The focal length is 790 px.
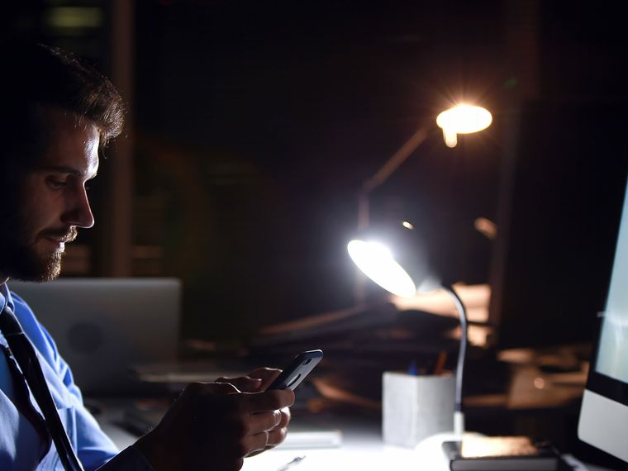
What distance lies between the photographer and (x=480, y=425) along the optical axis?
1680 millimetres

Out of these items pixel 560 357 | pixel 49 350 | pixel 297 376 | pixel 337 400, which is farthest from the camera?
pixel 560 357

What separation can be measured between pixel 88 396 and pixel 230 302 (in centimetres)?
143

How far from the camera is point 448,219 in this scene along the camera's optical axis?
2.02 metres

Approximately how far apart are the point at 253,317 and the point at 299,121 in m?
0.80

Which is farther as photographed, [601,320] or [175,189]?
[175,189]

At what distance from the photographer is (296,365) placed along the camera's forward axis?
43.1 inches

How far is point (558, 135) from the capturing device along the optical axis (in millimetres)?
1673

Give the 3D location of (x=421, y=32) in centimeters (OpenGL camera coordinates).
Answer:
(40, 75, -295)

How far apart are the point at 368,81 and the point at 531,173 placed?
1401 millimetres

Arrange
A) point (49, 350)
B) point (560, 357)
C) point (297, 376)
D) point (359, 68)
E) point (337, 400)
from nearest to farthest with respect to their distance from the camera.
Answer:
point (297, 376)
point (49, 350)
point (337, 400)
point (560, 357)
point (359, 68)

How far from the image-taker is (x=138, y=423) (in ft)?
4.98

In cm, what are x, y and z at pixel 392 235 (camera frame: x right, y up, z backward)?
(14, 0, -137)

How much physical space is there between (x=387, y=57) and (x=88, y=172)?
1980 millimetres

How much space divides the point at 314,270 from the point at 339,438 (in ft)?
5.51

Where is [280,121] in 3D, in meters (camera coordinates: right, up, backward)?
(-0.13, 0.45, -3.07)

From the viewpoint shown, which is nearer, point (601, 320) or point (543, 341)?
point (601, 320)

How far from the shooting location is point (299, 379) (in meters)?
1.14

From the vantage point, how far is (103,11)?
3021mm

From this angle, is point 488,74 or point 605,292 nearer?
point 605,292

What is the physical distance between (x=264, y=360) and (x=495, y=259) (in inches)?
22.8

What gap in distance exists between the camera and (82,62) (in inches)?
49.3

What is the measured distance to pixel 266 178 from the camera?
310 cm
